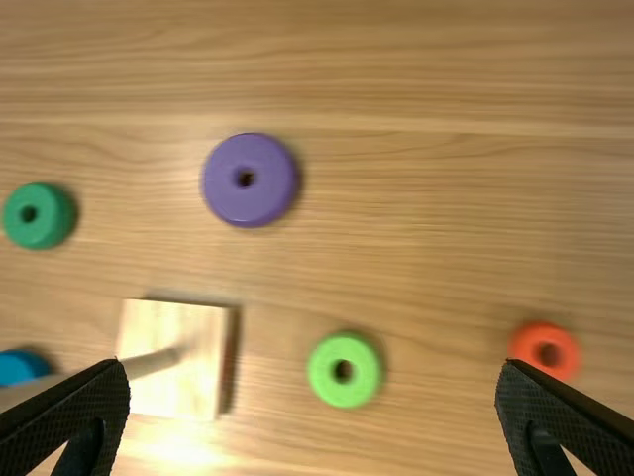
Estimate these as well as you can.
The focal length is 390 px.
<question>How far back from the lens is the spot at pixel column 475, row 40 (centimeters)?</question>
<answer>around 31.6 centimeters</answer>
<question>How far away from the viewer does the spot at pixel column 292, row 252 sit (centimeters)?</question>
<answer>around 31.0 centimeters</answer>
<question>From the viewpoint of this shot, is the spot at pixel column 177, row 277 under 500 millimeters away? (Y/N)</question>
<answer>Y</answer>
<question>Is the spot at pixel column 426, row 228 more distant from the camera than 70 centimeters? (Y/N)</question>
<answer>N</answer>
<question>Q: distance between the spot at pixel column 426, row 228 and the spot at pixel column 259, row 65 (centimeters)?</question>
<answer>around 20.1 centimeters</answer>
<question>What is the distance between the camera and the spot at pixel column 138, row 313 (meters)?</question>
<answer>around 0.298 meters</answer>
